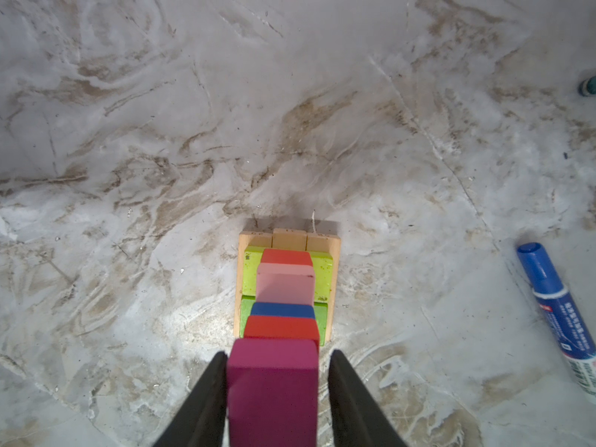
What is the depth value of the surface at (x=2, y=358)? I'd estimate 19.9 cm.
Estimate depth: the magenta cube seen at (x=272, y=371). About 8.0 cm from the camera.
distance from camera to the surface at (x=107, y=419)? 21.1 cm from the camera.
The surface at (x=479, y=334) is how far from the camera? Maybe 21.5 cm.
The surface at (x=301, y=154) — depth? That's 18.9 cm.
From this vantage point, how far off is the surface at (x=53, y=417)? Roughly 20.9 cm.
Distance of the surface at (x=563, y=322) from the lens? About 19.7 cm from the camera.
